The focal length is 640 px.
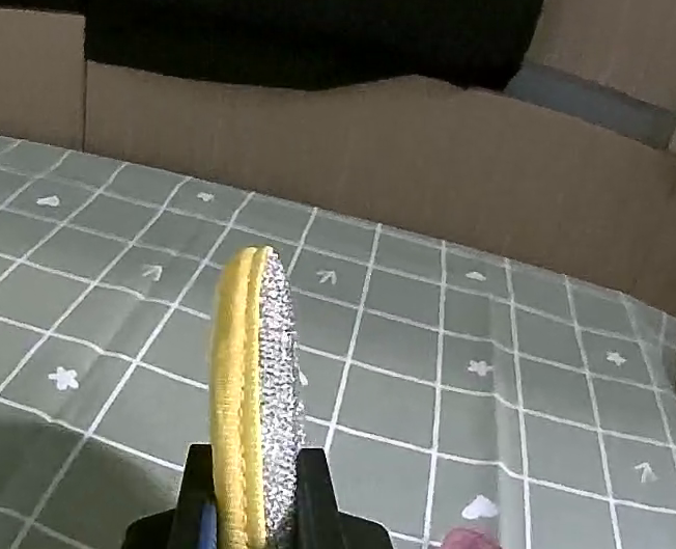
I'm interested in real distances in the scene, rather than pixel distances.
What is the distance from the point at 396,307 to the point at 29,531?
0.238 meters

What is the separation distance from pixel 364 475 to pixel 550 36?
0.978ft

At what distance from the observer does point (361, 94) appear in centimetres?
42.1

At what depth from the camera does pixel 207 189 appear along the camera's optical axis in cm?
44.1

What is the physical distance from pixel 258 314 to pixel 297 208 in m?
0.339

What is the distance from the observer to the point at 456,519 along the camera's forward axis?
248 mm

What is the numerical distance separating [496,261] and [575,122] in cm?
11.4

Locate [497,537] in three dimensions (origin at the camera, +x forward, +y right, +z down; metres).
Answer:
(0.243, 0.068, 0.107)

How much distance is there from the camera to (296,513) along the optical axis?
103 millimetres

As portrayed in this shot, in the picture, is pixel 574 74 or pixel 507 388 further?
pixel 574 74

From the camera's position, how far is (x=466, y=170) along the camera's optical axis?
0.438 metres

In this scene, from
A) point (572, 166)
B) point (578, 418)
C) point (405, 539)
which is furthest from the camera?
point (572, 166)

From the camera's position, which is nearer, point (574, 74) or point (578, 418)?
point (578, 418)

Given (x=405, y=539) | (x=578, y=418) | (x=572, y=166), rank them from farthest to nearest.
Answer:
(x=572, y=166), (x=578, y=418), (x=405, y=539)

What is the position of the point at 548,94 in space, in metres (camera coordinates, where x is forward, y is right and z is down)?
(0.407, 0.145, -0.121)

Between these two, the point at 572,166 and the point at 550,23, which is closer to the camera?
the point at 550,23

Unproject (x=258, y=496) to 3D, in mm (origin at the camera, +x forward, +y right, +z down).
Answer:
(98, -12, 36)

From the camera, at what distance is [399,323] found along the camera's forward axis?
358 millimetres

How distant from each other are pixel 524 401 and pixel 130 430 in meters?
0.201

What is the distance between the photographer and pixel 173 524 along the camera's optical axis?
3.52 inches

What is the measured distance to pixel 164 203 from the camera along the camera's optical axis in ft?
1.350

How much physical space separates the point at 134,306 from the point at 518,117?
27.7cm

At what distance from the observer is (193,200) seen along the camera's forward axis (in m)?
0.423
